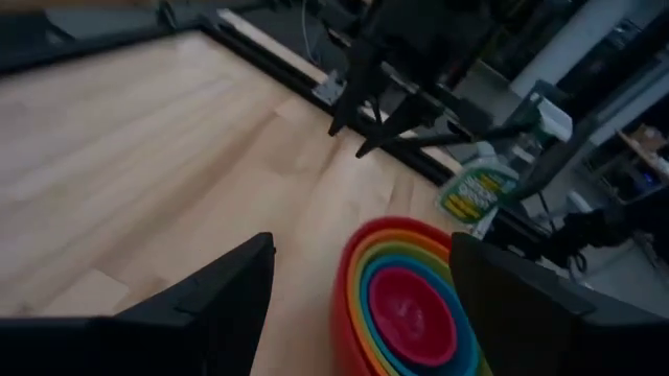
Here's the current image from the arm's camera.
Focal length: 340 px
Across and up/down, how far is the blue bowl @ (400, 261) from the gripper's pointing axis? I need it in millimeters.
You'd move 69 millimeters to the right and 172 millimeters down.
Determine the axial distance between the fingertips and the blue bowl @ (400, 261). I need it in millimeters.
272 millimeters along the approach axis.
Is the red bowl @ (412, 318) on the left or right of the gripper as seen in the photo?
It's right for the red bowl @ (412, 318).
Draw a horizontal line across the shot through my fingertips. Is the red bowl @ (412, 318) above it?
No.
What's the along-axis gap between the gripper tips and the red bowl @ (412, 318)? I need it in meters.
Something like 0.235 meters.
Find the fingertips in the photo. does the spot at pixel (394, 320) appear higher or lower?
The spot at pixel (394, 320) is lower in the photo.
